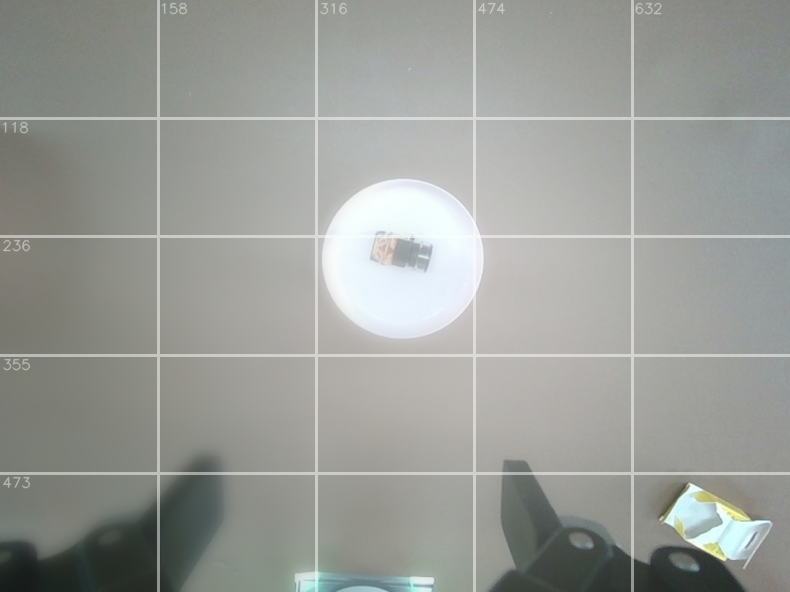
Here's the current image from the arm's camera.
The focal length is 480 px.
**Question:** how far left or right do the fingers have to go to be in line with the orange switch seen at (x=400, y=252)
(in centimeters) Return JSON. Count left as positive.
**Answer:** {"left_cm": -1.7}

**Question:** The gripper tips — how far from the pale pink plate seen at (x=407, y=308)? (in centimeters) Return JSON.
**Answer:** {"result_cm": 41.8}

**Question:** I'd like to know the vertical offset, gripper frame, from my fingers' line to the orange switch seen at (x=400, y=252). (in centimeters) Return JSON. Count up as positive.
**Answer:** {"up_cm": 6.7}

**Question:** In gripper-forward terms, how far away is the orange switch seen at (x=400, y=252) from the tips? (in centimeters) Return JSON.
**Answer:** {"result_cm": 37.9}

